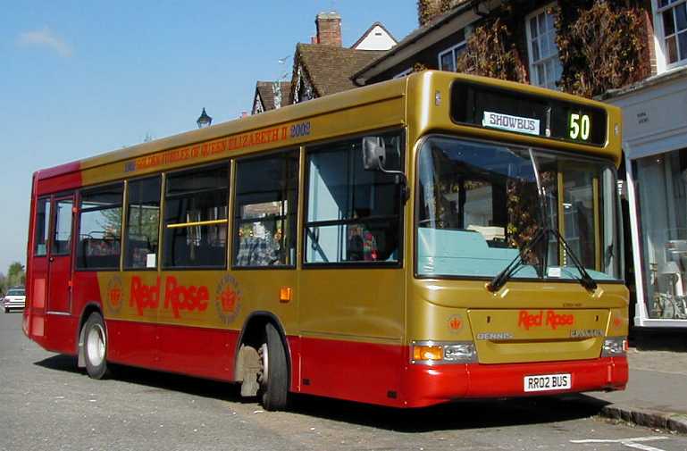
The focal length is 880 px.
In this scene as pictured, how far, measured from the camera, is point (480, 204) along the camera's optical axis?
25.8ft

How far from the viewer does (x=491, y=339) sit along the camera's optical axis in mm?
7570

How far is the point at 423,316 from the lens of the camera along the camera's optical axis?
730 cm

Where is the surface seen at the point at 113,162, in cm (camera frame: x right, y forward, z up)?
(-324, 1245, 88)

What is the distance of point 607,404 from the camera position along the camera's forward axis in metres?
9.20

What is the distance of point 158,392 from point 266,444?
424 cm

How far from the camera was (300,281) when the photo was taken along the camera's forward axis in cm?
863

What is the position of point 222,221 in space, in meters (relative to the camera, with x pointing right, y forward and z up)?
(-1.37, 9.92, 0.05)

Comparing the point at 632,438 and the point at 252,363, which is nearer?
the point at 632,438

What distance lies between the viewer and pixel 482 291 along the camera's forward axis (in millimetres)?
7543

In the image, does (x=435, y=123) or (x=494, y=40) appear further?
(x=494, y=40)

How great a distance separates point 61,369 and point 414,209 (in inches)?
345

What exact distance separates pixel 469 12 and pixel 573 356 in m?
12.5

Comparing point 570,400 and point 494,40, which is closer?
point 570,400

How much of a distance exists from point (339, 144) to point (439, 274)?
1776mm

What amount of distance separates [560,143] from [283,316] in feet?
10.5

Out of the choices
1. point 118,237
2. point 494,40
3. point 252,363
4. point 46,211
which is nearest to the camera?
point 252,363

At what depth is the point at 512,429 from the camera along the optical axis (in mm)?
8281

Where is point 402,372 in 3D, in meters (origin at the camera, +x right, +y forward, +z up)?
(0.49, 7.39, -1.24)

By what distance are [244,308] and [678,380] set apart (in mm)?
5432

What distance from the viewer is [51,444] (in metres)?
7.42

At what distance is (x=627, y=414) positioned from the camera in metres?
8.76

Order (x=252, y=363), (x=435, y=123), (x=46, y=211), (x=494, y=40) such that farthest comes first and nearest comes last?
1. (x=494, y=40)
2. (x=46, y=211)
3. (x=252, y=363)
4. (x=435, y=123)
